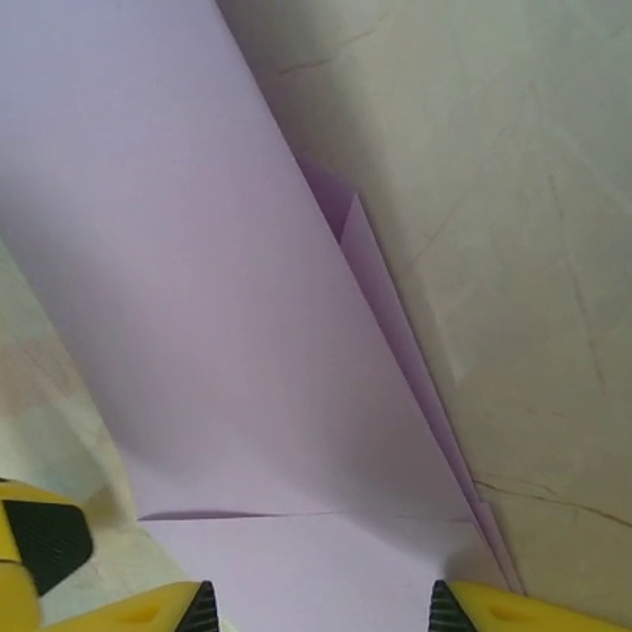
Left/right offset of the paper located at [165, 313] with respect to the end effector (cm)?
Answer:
left by 3.1 centimetres
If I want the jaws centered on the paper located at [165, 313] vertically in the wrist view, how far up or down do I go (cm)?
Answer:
up by 3.1 centimetres
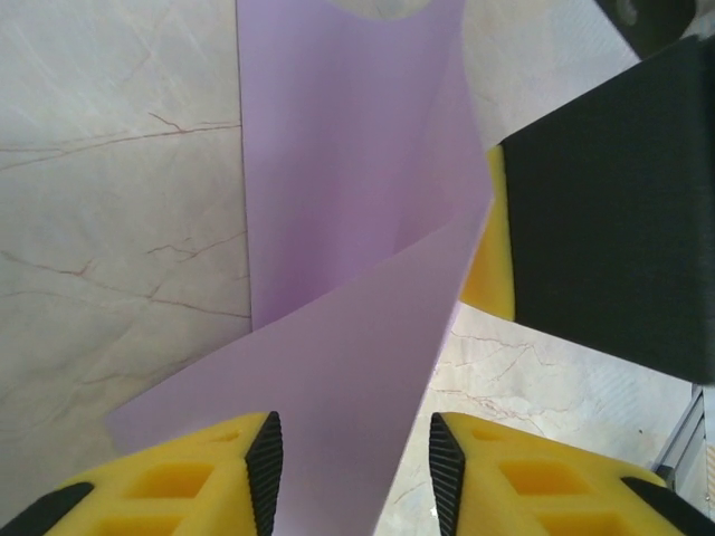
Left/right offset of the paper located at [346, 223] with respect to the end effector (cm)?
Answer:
left by 0.2 centimetres
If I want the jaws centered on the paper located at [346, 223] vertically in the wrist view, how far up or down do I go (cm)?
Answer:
up by 2.4 centimetres
